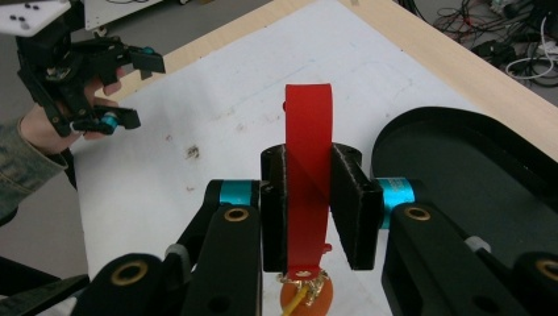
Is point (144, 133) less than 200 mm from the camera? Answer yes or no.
No
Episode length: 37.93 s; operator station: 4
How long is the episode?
37.93 s
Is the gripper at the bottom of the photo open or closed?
It is closed around a red object.
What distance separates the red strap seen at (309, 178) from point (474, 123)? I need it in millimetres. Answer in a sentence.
A string stretched from the red strap seen at (309, 178) to point (474, 123) would measure 297 mm.
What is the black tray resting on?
The white tabletop
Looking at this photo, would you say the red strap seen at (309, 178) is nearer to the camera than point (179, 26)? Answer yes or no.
Yes
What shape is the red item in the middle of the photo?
A long, narrow strip
